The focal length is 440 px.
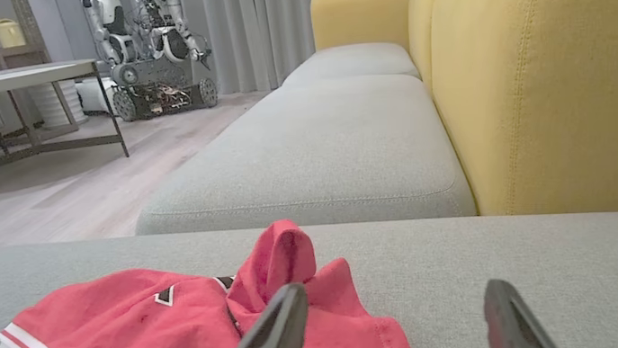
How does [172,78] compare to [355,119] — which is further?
[172,78]

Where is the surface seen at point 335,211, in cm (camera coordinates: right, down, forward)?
(3.9, 5.7, 68.6)

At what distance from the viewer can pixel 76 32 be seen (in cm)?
407.1

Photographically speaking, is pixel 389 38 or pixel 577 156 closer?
pixel 577 156

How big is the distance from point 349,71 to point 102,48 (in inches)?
106.29

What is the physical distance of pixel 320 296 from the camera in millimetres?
291

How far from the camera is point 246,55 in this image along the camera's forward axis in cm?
396.4

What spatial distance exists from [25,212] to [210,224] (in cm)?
149.2

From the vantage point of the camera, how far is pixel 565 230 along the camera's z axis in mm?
418

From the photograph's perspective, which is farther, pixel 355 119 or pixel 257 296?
pixel 355 119

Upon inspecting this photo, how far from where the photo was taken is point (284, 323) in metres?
0.091

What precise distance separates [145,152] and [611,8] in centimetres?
235.3

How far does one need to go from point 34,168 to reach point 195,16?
1.909 meters

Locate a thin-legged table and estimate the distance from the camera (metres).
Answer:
(3, 81), 2.069 metres

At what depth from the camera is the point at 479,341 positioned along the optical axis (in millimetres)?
282

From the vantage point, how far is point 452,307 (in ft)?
1.044

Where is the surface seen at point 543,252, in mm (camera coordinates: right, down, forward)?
(218, 69, 380)

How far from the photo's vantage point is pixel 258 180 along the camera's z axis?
30.13 inches
